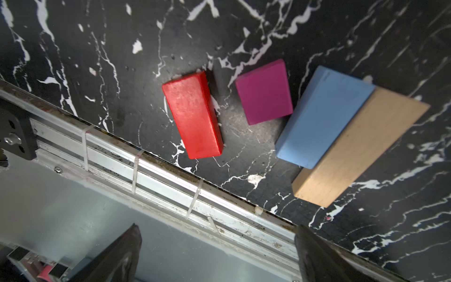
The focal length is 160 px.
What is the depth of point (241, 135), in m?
0.13
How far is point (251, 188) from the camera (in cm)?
16.1
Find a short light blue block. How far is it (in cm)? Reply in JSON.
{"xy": [336, 94], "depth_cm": 9.1}
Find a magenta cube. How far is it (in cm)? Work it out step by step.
Pixel: (262, 85)
Edge pixels: (258, 68), (273, 119)
Size in pixels = √((273 - 258)² + (119 - 68)²) = 53 px
Real size ≈ 3.1 cm
Distance from the camera = focal length × real size / size in pixels = 160 × 3.1 / 53 = 9.4 cm
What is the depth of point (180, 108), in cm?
11.5
